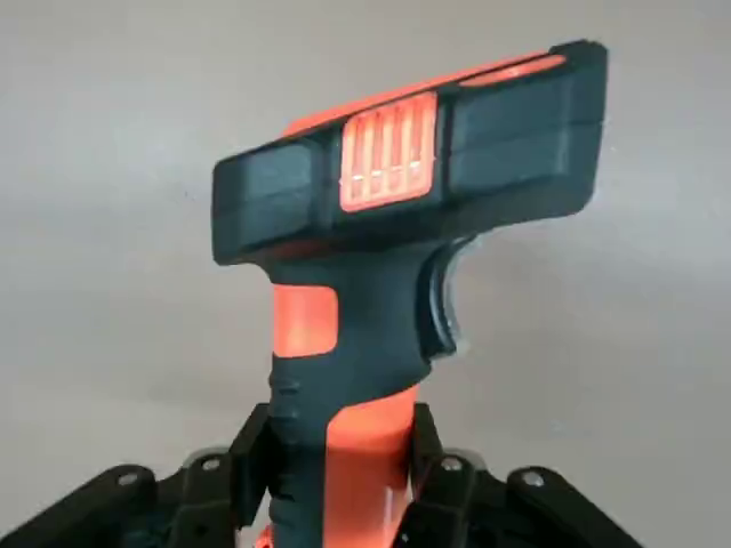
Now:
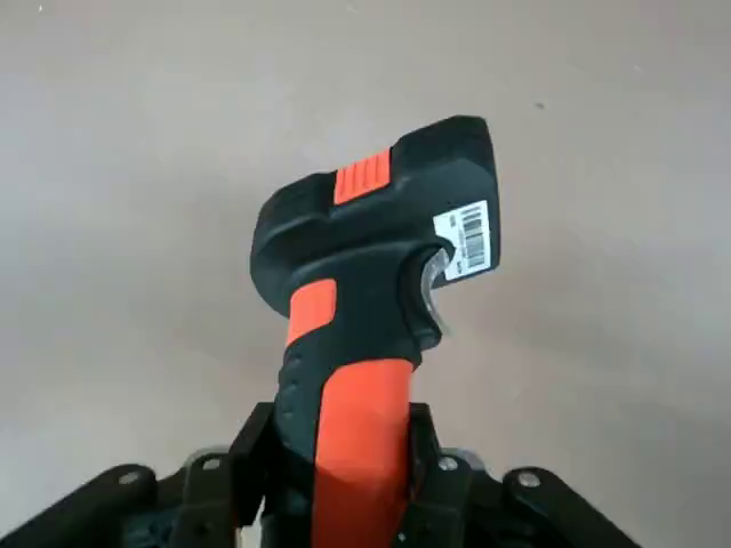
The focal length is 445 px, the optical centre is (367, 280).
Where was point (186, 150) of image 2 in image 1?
[176, 247]
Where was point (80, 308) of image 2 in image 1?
[53, 445]
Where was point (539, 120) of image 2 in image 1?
hidden
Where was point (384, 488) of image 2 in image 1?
moved
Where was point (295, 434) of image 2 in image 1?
moved
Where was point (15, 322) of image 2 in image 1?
out of view
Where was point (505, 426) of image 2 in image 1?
[545, 446]
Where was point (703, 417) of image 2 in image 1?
[688, 399]
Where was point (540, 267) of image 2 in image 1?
[557, 309]
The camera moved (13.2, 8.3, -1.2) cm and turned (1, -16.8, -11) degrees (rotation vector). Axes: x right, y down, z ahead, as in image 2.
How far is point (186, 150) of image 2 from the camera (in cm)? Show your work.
Same point in image 1: (176, 247)
Lens distortion: small
Without the rotation = (176, 247) rotated by (-1, 16.8, 11) degrees = (324, 236)
Parallax in x = 324 - 186 = 138 px
Pixels from centre = 324 - 367 = -43 px
Depth = (focal length * move right - pixels from centre * move ahead) / parallax = (445 * 13.2 - (-43) * (-1.2)) / 138 = (5874 - 51.6) / 138 = 5822.4 / 138 = 42.2 cm
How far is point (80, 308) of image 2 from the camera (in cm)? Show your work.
Same point in image 1: (53, 445)
Lens distortion: small
Without the rotation = (53, 445) rotated by (-1, 16.8, 11) degrees = (196, 386)
Parallax in x = 196 - 80 = 116 px
Pixels from centre = 196 - 367 = -171 px
Depth = (focal length * move right - pixels from centre * move ahead) / parallax = (445 * 13.2 - (-171) * (-1.2)) / 116 = (5874 - 205.2) / 116 = 5668.8 / 116 = 48.9 cm
